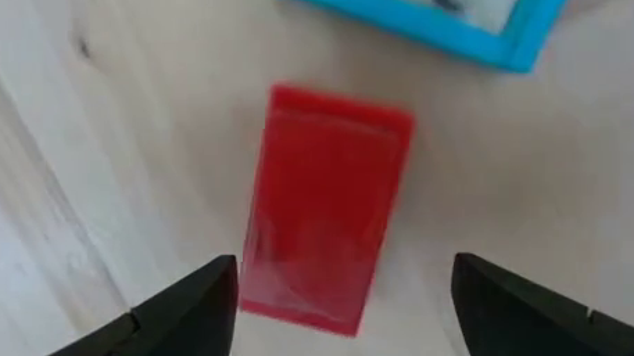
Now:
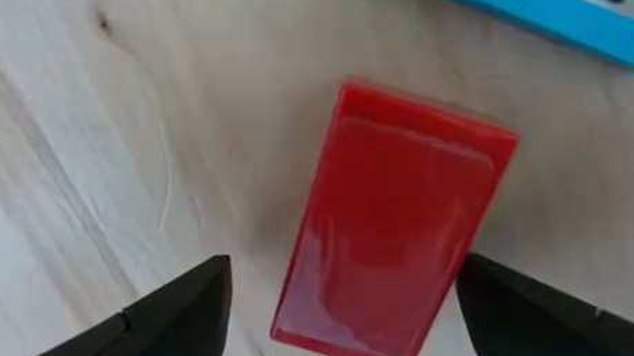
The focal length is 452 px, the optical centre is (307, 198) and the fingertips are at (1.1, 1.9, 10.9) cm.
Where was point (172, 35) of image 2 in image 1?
[136, 55]
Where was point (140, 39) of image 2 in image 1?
[112, 59]
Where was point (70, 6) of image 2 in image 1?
[56, 34]
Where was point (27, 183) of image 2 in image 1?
[23, 187]
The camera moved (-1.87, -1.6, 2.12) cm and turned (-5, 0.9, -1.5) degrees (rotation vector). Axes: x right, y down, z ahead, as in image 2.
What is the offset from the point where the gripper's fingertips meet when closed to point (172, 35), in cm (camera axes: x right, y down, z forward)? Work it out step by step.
Match in image 1: (136, 55)
Lens distortion: small
Corrected for the turn = (136, 55) rotated by (5, -0.9, 1.5) degrees = (127, 4)
Disparity in x = 127 - 172 = -45 px
Pixels from centre = 127 - 307 = -180 px
Depth = (focal length * move right - pixels from centre * move ahead) / disparity = (452 * (-1.87) - (-180) * 2.12) / (-45) = (-845.24 - (-381.6)) / (-45) = -463.64 / (-45) = 10.3 cm
Right of the camera = (x - centre x) * depth / focal length = (172 - 307) * 10.3 / 452 = -3.1 cm
Down from the camera = (y - centre y) * depth / focal length = (35 - 198) * 10.3 / 452 = -3.7 cm
From the fingertips = (right, down, depth) - fingertips = (-3.1, -3.7, 10.3) - (1.1, 1.9, 10.9) = (-4.2, -5.6, -0.6) cm
Would the fingertips close on that exact spot? no
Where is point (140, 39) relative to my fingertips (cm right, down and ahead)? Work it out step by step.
Match in image 1: (112, 59)
Lens distortion: small
Corrected for the turn = (112, 59) rotated by (5, -0.9, 1.5) degrees = (101, 8)
Disparity in x = 101 - 140 = -39 px
Pixels from centre = 101 - 307 = -206 px
Depth = (focal length * move right - pixels from centre * move ahead) / disparity = (452 * (-1.87) - (-206) * 2.12) / (-39) = (-845.24 - (-436.72)) / (-39) = -408.52 / (-39) = 10.5 cm
Right of the camera = (x - centre x) * depth / focal length = (140 - 307) * 10.5 / 452 = -3.9 cm
Down from the camera = (y - centre y) * depth / focal length = (39 - 198) * 10.5 / 452 = -3.7 cm
From the fingertips = (right, down, depth) - fingertips = (-3.9, -3.7, 10.5) - (1.1, 1.9, 10.9) = (-5.0, -5.6, -0.4) cm
Would the fingertips close on that exact spot? no
